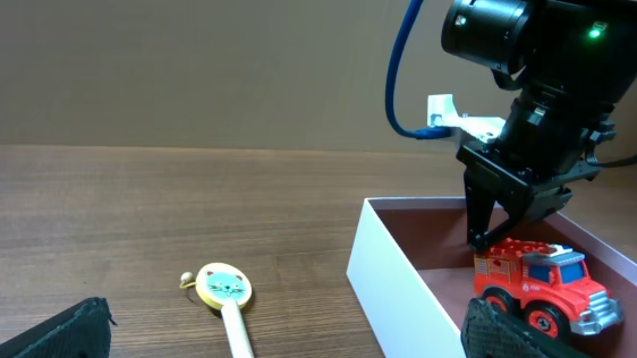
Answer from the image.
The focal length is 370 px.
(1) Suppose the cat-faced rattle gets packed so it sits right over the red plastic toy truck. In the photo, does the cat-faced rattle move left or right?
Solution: right
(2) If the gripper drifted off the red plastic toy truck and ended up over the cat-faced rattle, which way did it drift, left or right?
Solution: left
